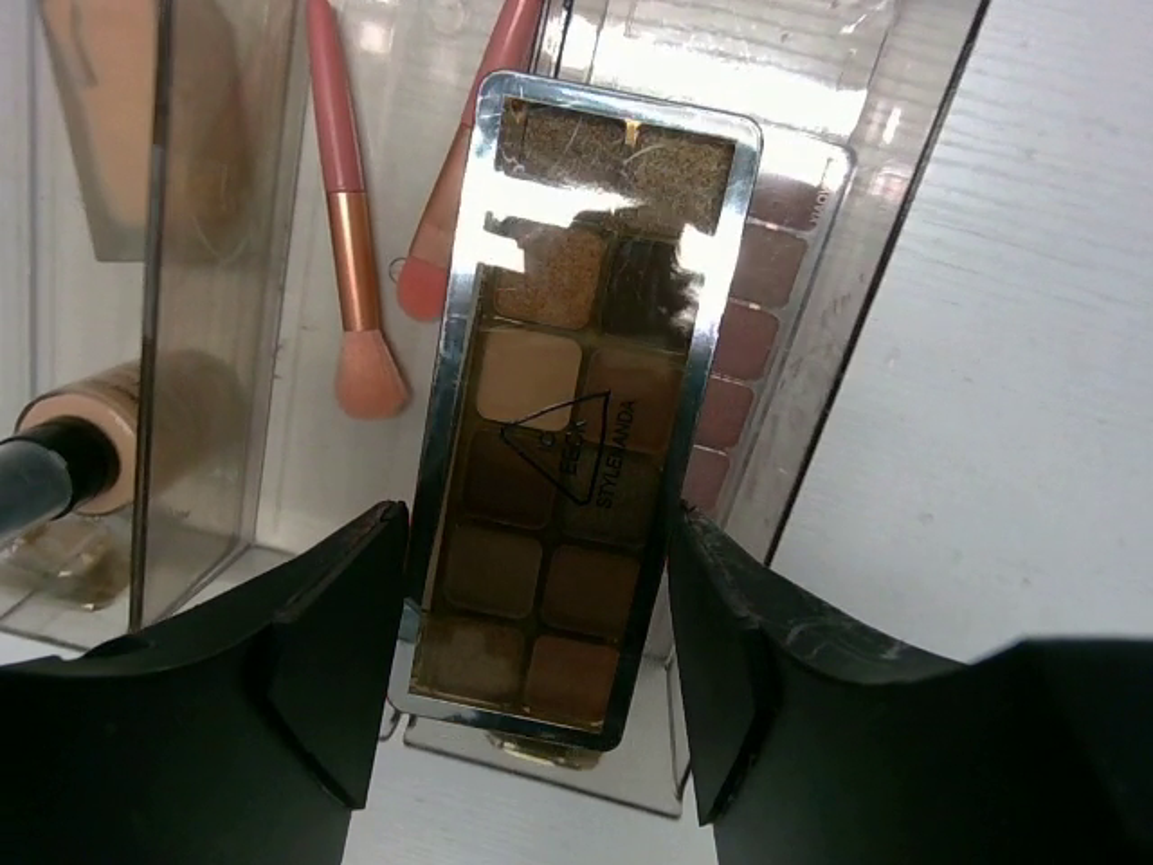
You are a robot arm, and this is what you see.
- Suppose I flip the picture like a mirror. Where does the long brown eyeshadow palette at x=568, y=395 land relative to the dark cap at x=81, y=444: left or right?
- Left
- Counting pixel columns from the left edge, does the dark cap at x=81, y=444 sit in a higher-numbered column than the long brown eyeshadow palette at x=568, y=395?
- No
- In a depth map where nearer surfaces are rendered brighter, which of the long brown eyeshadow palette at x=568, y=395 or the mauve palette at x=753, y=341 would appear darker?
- The mauve palette
